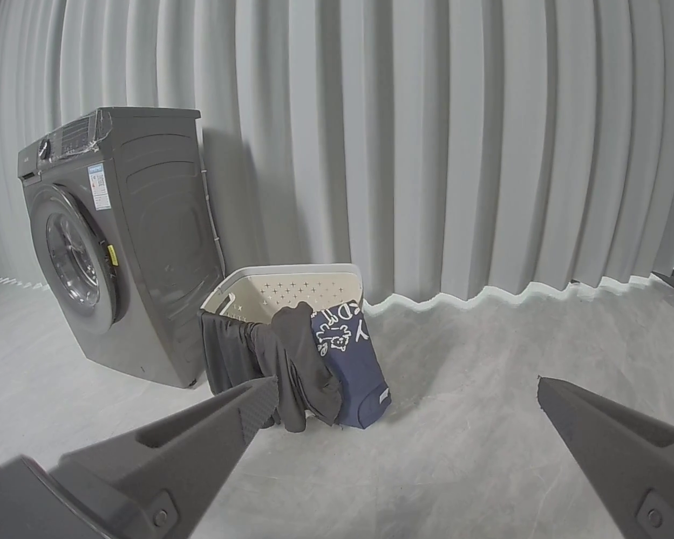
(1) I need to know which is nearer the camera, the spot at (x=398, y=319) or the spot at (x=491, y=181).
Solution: Comparing the spot at (x=398, y=319) and the spot at (x=491, y=181), the smaller distance from the camera belongs to the spot at (x=491, y=181).
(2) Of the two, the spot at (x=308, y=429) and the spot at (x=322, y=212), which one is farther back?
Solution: Of the spot at (x=308, y=429) and the spot at (x=322, y=212), the camera is farther from the spot at (x=322, y=212).
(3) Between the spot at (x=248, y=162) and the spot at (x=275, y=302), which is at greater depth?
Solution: Of the spot at (x=248, y=162) and the spot at (x=275, y=302), the one with the larger depth is the spot at (x=248, y=162).
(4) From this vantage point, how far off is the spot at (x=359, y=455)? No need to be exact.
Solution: The spot at (x=359, y=455) lies at roughly 63 centimetres from the camera.
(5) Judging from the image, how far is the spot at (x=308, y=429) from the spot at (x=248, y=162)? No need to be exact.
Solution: A string stretched from the spot at (x=308, y=429) to the spot at (x=248, y=162) would measure 96 centimetres.
